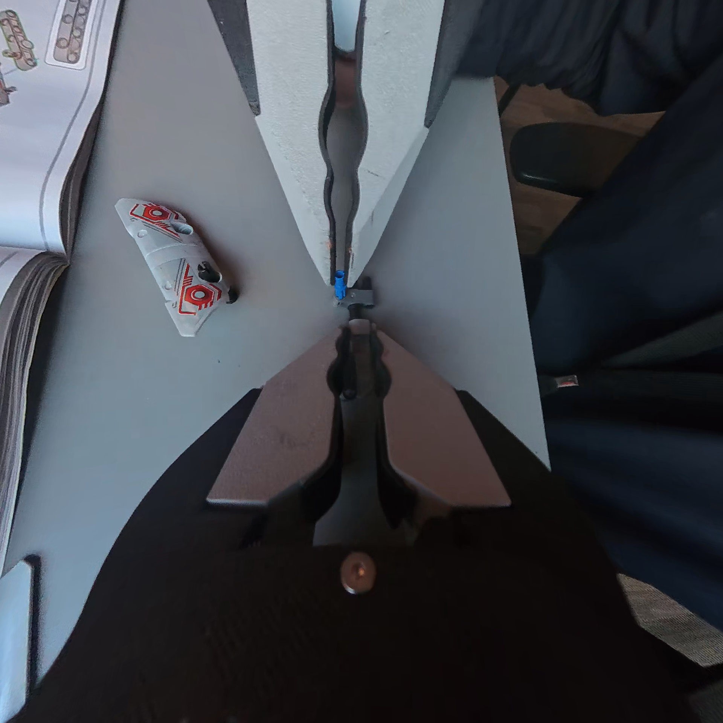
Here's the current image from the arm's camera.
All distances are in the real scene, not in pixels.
Q1. The spot at 104,50 is how far from the spot at 492,63? No need to be exact. Don't use digits.
A1. Twenty-four centimetres

Q2. What's the z-distance of the spot at 452,415 from the camera? No need to be exact. Don't use digits.
A2. Nine centimetres

Q3. Checking: how far is the spot at 283,326 from my camera right now? No need to be exact. Don't use digits.
A3. Fifteen centimetres

Q4. how much farther is the spot at 647,231 compared to the spot at 330,524
No need to be exact. Don't use digits.
A4. Six centimetres

Q5. Given the spot at 104,50 and the spot at 492,63, return the one closer to the camera.
A5. The spot at 104,50

Q6. What is the direct line distance between the spot at 330,524 and the spot at 283,326? No need to be exact. Don't use digits.
A6. Nine centimetres

Q7. Give me the depth of the spot at 324,256. No need to be exact. Don't use digits.
A7. Thirteen centimetres

